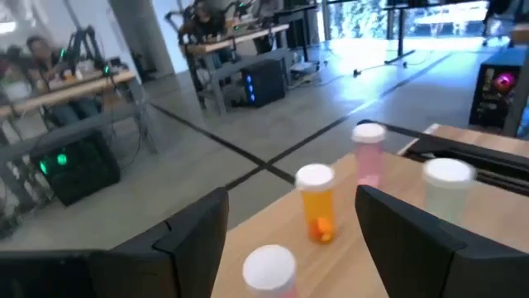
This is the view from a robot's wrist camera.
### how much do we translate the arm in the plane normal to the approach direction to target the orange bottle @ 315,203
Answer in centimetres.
right 2.4 centimetres and down 4.6 centimetres

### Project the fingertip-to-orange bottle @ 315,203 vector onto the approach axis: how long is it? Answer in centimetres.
7.3 centimetres

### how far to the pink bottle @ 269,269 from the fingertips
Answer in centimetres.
4.4 centimetres

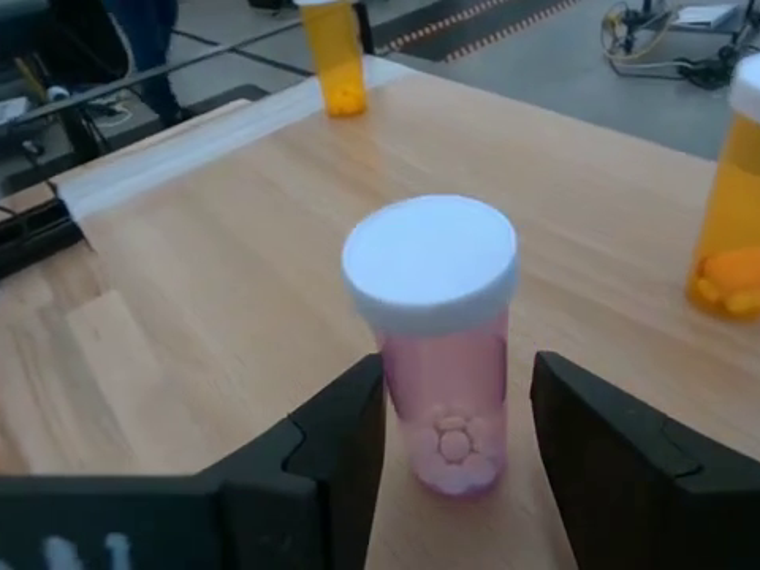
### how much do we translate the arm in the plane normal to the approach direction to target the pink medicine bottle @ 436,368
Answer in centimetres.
left 0.7 centimetres and up 1.3 centimetres

